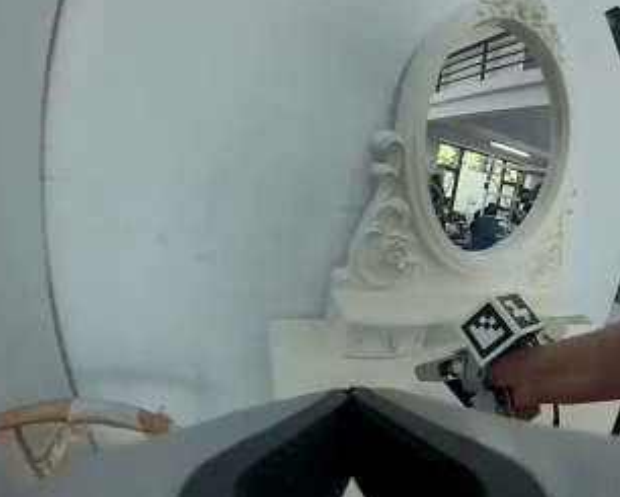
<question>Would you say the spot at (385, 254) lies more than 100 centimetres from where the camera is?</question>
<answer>no</answer>
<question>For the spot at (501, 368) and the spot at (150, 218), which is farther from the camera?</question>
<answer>spot at (150, 218)</answer>
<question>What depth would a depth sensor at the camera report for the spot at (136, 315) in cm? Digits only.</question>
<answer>64.2</answer>
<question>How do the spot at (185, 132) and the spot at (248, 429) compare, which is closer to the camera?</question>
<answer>spot at (248, 429)</answer>
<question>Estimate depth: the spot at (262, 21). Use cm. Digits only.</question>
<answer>51.4</answer>
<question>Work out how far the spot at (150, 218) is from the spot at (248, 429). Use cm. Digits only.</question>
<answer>60.7</answer>
